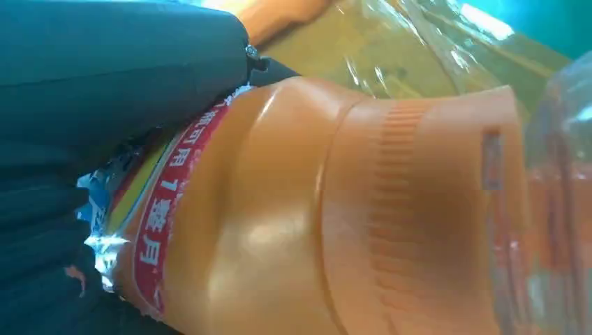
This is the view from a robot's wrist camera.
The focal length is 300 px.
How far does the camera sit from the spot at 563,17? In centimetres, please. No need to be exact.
15 centimetres.
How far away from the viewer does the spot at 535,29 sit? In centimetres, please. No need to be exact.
15 centimetres.
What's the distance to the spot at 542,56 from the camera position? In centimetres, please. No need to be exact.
14 centimetres.
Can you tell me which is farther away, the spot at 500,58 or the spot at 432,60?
The spot at 432,60.
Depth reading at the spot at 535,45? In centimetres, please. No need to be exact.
15 centimetres.
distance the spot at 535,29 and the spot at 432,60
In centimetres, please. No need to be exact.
5 centimetres.
